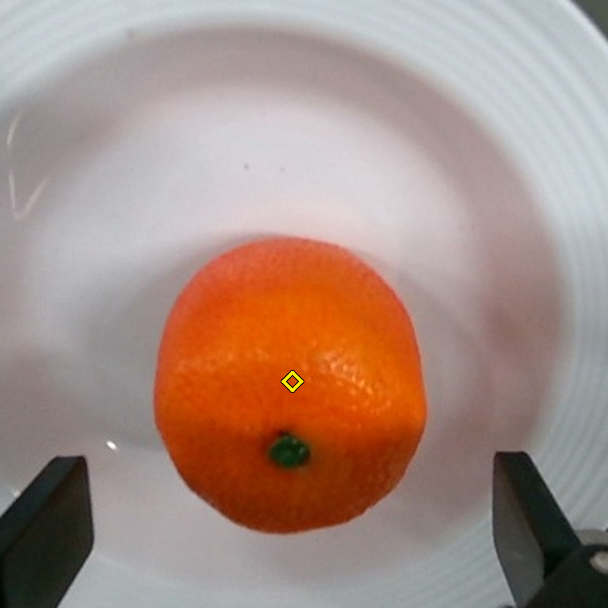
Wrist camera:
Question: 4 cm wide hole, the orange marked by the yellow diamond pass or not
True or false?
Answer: false

